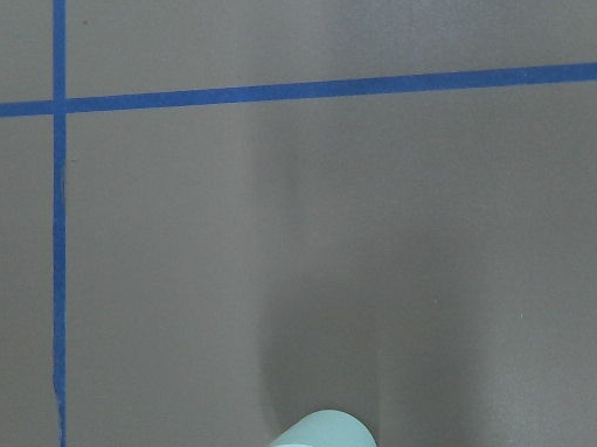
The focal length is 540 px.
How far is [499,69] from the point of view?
31.8cm

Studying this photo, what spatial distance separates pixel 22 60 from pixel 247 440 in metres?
0.311

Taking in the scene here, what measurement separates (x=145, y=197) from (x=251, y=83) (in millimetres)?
106

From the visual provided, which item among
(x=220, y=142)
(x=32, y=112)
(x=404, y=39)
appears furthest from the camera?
(x=32, y=112)

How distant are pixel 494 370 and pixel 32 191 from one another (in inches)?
13.19

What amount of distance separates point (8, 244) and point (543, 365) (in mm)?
369

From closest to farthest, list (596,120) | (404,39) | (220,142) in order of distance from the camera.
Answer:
(596,120) → (404,39) → (220,142)

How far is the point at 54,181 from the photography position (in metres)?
0.389

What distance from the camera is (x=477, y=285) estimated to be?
0.320m

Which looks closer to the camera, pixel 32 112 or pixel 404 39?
pixel 404 39

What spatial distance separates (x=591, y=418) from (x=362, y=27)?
27.1 cm

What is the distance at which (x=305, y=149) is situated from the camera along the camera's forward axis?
13.63 inches

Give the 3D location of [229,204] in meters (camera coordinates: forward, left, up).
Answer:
(0.358, 0.045, 0.012)

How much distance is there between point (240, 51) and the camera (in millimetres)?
357

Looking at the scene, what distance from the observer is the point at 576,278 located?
1.007 ft

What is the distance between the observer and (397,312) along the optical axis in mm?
331

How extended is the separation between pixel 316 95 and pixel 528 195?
0.144m

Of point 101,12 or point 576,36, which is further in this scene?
point 101,12

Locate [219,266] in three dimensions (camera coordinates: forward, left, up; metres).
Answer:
(0.359, 0.052, -0.029)

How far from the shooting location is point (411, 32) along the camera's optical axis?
1.085 ft

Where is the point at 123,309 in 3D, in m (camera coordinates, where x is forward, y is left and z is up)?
(0.375, 0.120, -0.059)

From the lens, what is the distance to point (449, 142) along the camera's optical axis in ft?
1.066

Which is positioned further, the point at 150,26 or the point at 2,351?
the point at 2,351
